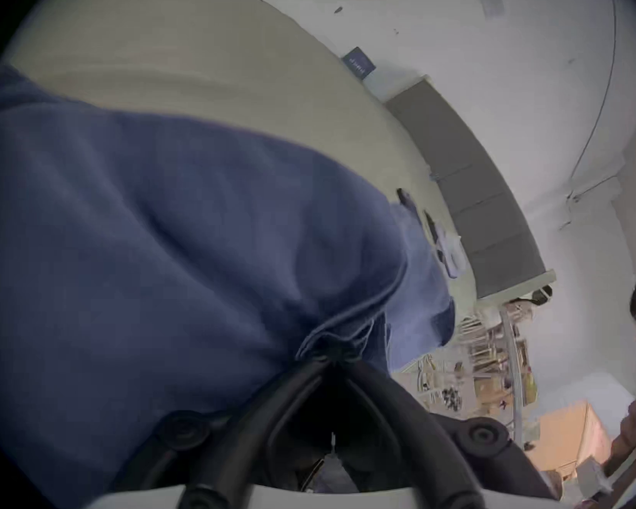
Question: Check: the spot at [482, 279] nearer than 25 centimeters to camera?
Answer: No.

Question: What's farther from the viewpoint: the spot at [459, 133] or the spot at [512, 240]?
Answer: The spot at [459, 133].

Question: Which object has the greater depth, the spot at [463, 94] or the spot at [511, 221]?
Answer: The spot at [463, 94].

